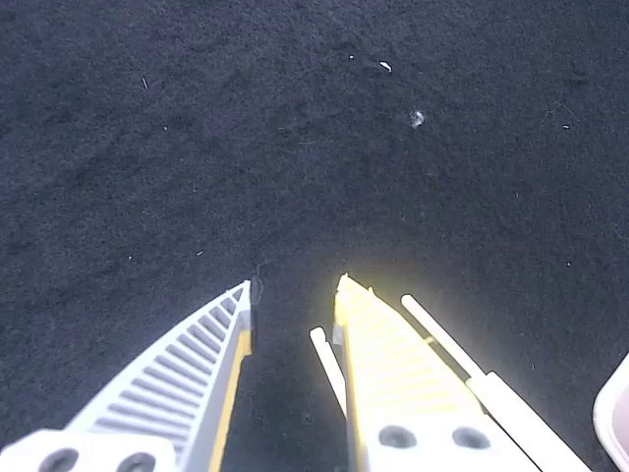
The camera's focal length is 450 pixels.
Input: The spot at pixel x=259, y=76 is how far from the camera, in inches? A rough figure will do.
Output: Close to 8 inches.
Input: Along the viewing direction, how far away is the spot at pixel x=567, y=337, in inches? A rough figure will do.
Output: Depth: 9 inches.
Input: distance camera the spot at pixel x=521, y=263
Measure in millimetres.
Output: Estimated at 227 millimetres.
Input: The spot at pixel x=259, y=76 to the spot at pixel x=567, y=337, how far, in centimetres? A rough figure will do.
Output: It's about 20 centimetres.
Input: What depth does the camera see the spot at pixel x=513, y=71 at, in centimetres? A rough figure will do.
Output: The camera is 26 centimetres from the spot at pixel x=513, y=71.
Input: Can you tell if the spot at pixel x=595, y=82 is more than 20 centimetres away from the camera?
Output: yes
